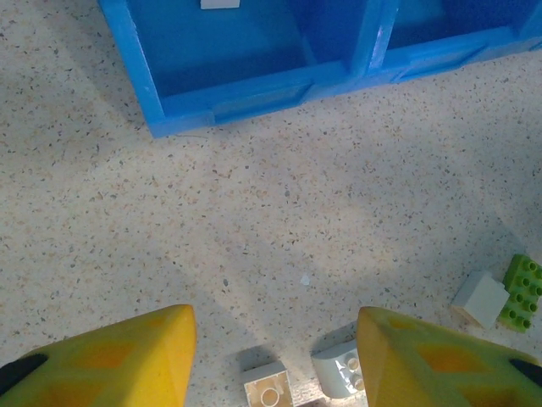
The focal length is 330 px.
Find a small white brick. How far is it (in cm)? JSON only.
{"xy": [480, 300], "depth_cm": 27.8}
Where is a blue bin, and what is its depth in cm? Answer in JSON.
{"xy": [204, 67], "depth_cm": 26.3}
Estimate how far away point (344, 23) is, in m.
0.220
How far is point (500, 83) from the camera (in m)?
0.325
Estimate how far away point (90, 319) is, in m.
0.232
